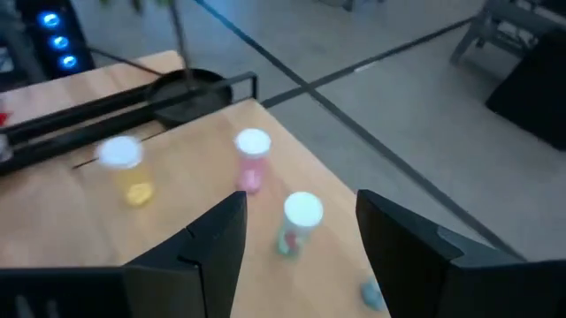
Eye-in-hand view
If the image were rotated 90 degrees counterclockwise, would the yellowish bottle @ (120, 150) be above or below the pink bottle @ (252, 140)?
below
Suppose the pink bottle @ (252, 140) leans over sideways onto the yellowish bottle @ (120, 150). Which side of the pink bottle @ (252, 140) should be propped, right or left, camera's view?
left
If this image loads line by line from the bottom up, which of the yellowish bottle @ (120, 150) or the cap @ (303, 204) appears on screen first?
the cap
